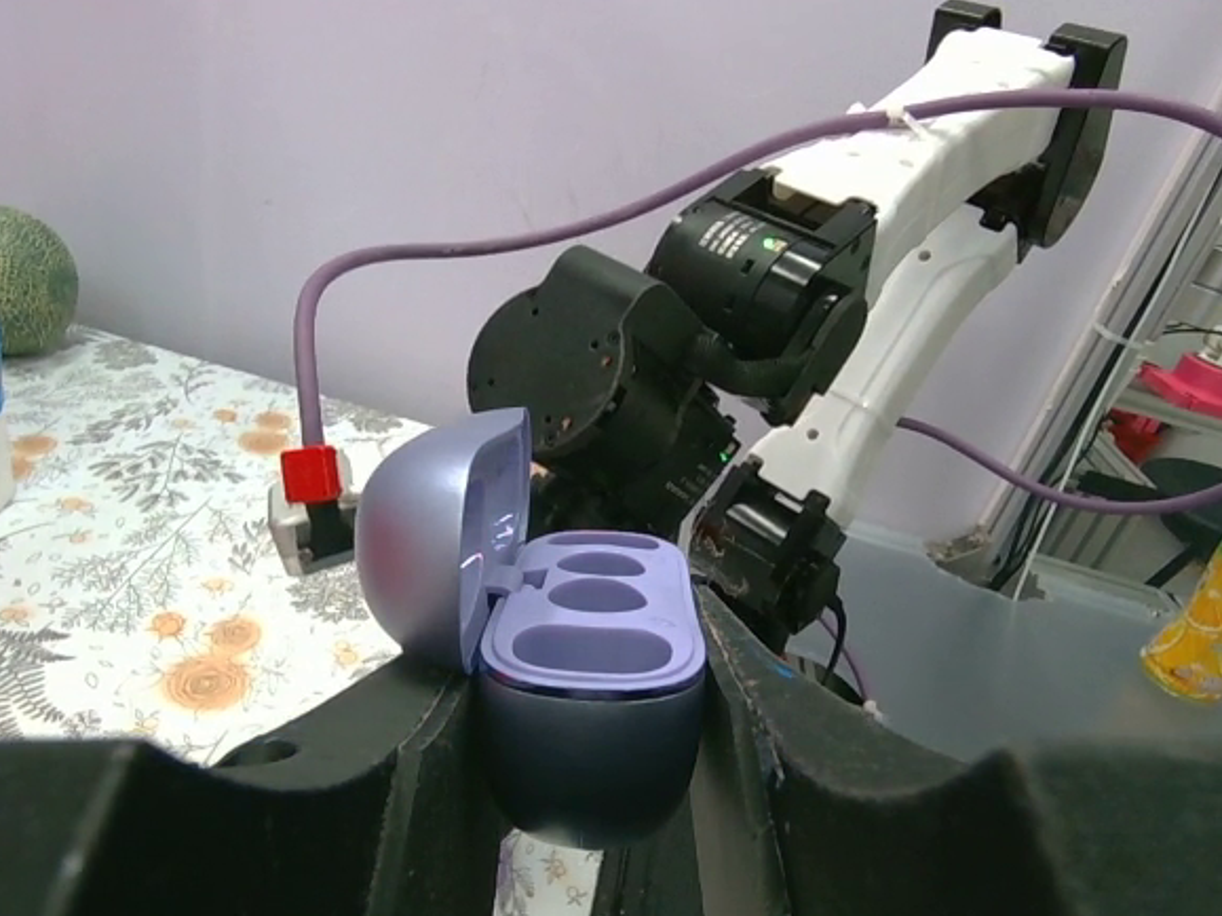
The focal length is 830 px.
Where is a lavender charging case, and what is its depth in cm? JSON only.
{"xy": [573, 627], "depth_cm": 9.9}
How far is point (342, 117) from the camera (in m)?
0.708
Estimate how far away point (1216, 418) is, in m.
1.253
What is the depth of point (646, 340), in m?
0.264
